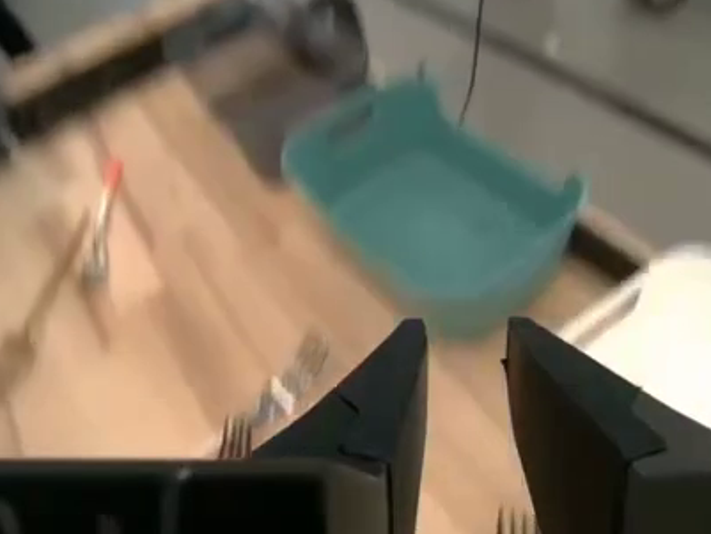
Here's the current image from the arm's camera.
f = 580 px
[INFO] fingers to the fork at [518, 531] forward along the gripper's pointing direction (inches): 5.7
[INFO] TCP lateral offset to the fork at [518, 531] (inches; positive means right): +1.8
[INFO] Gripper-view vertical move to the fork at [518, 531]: down
